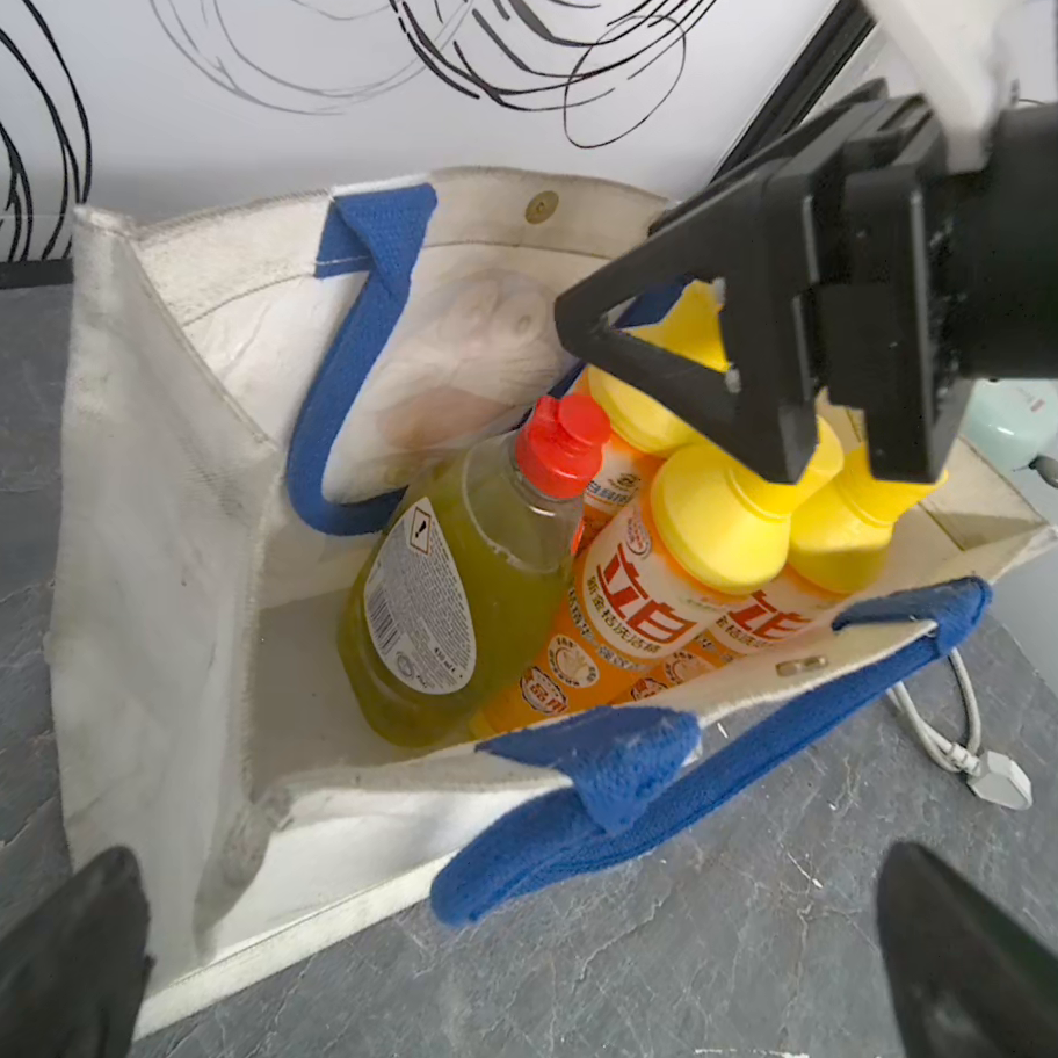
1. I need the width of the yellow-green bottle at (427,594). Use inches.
3.1
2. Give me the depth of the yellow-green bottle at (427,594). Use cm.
32.3
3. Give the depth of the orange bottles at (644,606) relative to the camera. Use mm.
288
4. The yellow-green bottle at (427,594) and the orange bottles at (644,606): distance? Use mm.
91
